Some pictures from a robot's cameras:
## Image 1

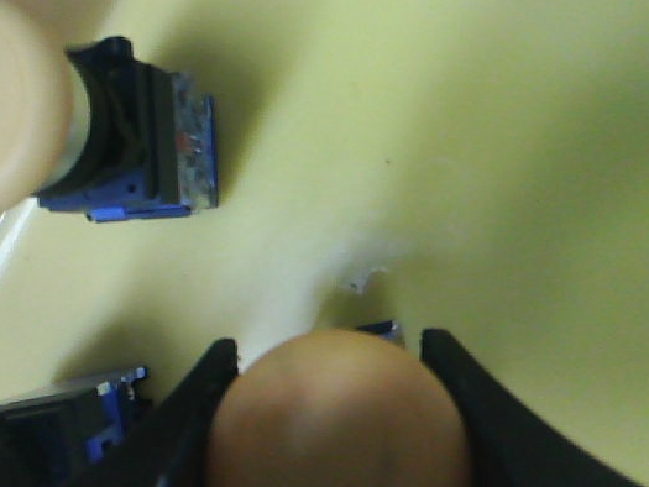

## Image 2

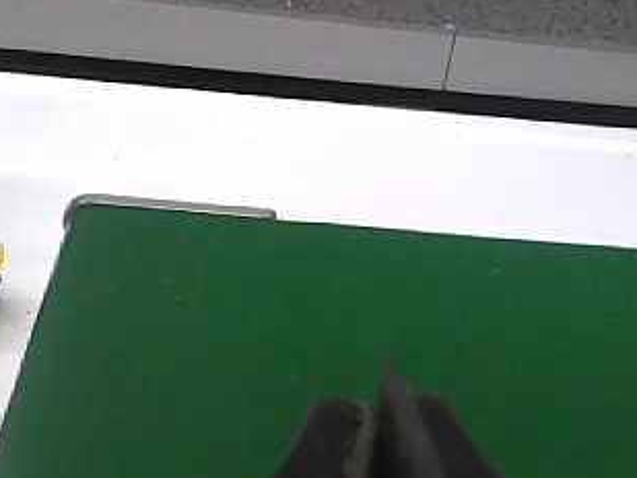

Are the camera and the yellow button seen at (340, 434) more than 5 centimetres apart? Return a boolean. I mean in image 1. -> True
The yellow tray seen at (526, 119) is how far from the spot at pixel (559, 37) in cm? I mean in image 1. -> 2.2 centimetres
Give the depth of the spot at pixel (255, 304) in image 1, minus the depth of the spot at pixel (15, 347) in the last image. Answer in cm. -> -26.4 centimetres
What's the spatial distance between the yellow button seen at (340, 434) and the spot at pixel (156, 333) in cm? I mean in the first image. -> 10.3 centimetres
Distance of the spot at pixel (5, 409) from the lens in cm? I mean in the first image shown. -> 13.7 centimetres
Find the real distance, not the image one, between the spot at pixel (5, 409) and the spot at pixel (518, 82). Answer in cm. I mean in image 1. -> 14.3 centimetres
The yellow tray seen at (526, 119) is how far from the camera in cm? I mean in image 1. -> 15.2 centimetres
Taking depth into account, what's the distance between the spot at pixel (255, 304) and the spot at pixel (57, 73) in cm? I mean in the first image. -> 8.5 centimetres
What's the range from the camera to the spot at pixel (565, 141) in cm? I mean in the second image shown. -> 55.7 centimetres
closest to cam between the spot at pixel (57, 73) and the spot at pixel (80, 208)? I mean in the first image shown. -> The spot at pixel (57, 73)
